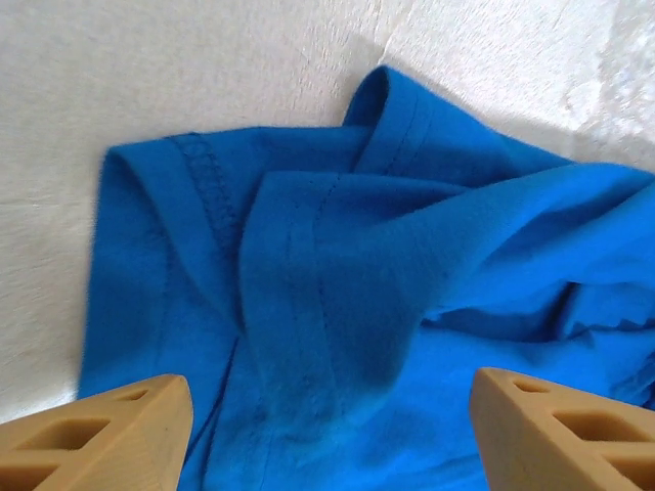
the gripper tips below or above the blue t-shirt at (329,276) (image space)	below
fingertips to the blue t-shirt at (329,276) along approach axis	1 in
